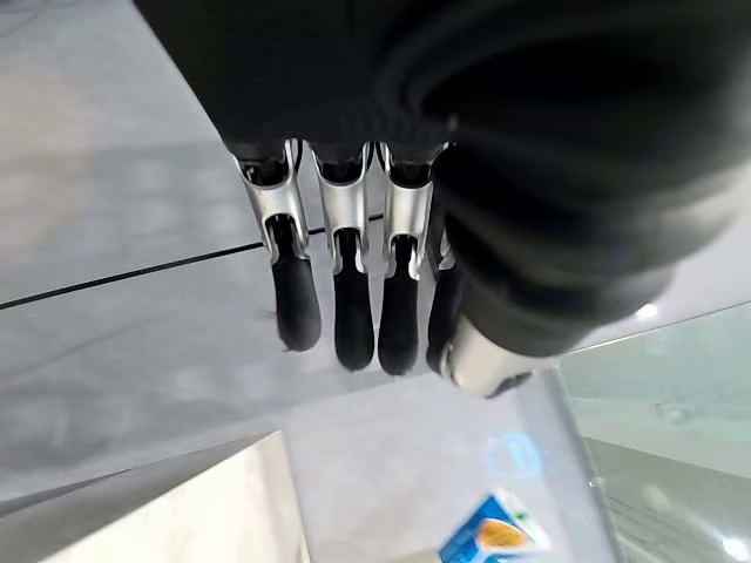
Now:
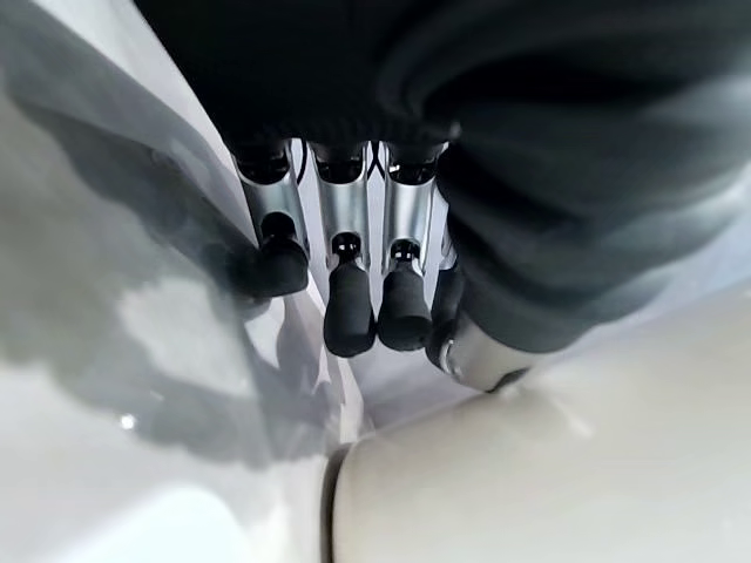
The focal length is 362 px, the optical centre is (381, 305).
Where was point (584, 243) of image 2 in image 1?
on the gripper
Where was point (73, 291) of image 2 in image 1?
out of view
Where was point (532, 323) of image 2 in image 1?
on the gripper
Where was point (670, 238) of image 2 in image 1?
on the gripper
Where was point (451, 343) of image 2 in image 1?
on the gripper
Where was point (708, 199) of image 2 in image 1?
on the gripper
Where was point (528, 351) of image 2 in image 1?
on the gripper
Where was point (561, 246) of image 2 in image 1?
on the gripper
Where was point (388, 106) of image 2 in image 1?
on the gripper
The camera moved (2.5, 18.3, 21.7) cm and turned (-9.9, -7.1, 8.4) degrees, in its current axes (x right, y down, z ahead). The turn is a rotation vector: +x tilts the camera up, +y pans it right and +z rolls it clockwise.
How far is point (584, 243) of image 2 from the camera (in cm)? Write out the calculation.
Match in image 1: it moves with the camera, so can't triangulate
Depth by eye ≈ 6.0 cm
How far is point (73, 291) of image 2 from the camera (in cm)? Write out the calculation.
Match in image 1: out of view, so can't triangulate
Depth by eye ≈ 5.8 cm
